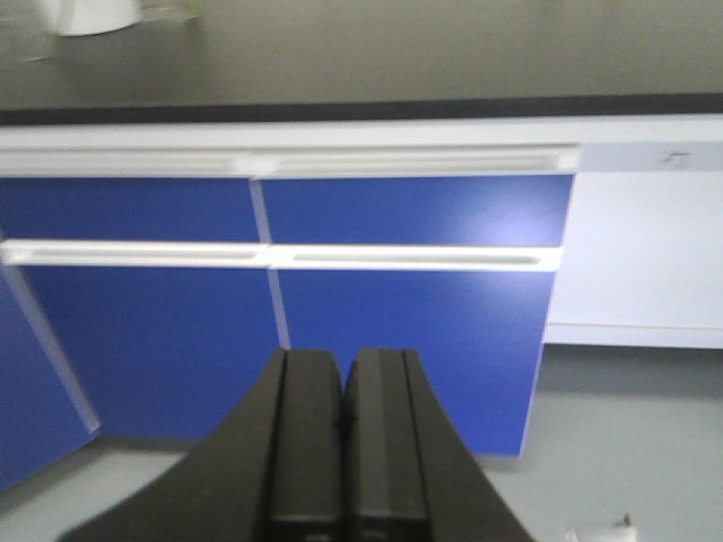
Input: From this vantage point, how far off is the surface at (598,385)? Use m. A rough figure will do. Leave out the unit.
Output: 1.34
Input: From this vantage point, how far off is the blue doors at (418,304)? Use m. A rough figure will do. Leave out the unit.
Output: 0.76
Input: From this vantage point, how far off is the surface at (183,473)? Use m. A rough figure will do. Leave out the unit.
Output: 0.08
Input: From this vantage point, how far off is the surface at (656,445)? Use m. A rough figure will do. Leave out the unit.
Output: 1.19
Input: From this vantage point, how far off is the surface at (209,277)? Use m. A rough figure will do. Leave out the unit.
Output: 0.77
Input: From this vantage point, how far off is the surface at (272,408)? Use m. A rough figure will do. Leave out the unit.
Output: 0.09
